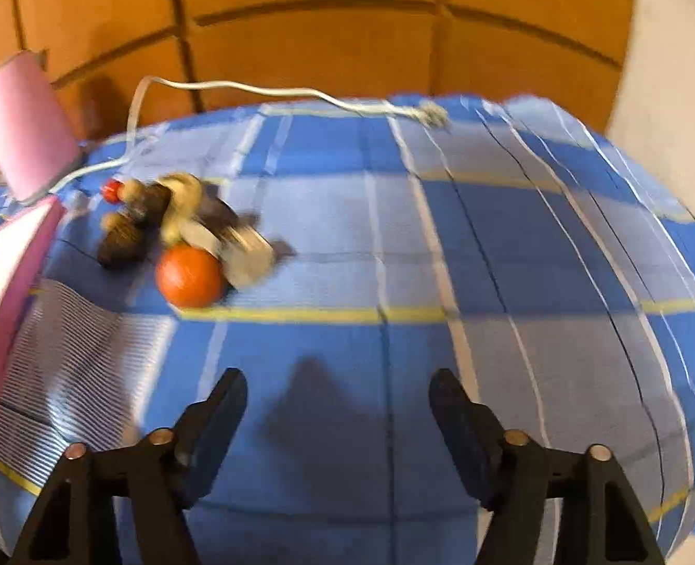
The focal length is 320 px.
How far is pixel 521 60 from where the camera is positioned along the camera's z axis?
14.34 inches

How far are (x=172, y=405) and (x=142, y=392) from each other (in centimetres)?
2.2

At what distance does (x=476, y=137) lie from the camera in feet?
1.122

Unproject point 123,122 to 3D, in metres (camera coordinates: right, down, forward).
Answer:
(-0.401, -0.292, 0.421)

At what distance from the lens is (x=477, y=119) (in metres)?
0.383

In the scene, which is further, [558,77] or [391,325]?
[558,77]

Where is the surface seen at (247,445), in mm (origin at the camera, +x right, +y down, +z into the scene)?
(-46, 75, 129)

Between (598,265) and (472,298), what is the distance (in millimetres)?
137

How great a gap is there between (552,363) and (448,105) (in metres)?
0.410

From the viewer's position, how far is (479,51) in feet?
1.201

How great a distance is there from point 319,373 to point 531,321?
0.430ft

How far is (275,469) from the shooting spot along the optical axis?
12.2cm

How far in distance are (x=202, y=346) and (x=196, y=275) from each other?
41 mm

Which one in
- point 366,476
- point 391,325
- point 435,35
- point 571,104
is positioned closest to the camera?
point 366,476

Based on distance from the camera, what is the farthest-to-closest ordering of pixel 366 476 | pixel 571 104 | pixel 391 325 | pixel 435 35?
pixel 571 104 > pixel 435 35 > pixel 391 325 > pixel 366 476

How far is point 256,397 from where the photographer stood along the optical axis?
146mm

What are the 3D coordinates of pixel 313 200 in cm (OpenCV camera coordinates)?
(-2.8, -6.7, 25.4)

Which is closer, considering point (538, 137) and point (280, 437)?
point (280, 437)

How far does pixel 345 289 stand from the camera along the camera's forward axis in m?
0.193

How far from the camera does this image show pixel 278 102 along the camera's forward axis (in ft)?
1.365

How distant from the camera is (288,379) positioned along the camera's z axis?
15.4cm

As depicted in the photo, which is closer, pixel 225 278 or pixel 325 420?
pixel 325 420

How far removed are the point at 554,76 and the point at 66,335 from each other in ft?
2.261
